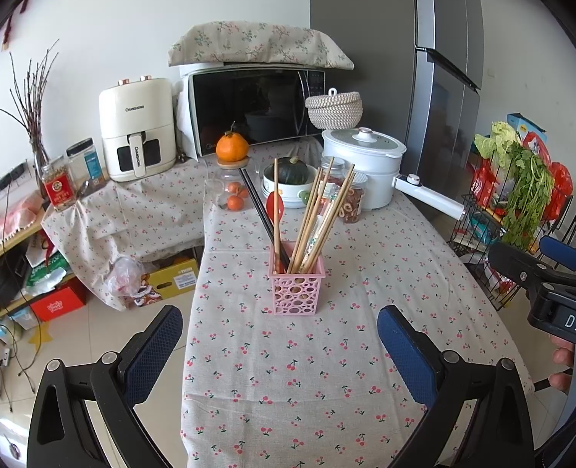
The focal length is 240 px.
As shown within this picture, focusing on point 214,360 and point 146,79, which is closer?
point 214,360

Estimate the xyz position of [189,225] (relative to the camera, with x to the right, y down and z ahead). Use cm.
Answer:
(-32.3, -2.8, 72.1)

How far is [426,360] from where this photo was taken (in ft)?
0.212

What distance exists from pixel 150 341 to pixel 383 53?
96.6 centimetres

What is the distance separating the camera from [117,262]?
22.05 inches

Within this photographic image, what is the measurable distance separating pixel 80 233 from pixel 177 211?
12.97 inches

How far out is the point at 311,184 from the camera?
22.56 inches

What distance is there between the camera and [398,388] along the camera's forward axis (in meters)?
0.256

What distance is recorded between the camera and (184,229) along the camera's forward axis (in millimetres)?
710

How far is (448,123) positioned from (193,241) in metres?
1.105

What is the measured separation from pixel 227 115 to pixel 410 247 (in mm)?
597

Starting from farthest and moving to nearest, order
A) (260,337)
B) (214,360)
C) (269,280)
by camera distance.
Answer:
(269,280)
(260,337)
(214,360)

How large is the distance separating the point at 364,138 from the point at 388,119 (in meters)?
0.289

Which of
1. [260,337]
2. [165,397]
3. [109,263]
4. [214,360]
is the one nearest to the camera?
[214,360]

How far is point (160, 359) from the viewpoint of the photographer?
0.252 feet

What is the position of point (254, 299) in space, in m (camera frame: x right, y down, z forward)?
(-0.057, 0.114, 0.395)

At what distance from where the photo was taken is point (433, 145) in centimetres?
71.8

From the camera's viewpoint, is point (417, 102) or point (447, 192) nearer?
point (417, 102)

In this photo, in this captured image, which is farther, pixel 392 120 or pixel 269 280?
pixel 392 120

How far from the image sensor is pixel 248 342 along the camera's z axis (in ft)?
1.068

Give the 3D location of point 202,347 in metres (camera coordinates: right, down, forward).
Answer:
(-0.131, 0.174, 0.312)

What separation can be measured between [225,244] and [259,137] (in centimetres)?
38.1

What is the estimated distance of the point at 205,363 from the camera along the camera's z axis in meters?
0.290
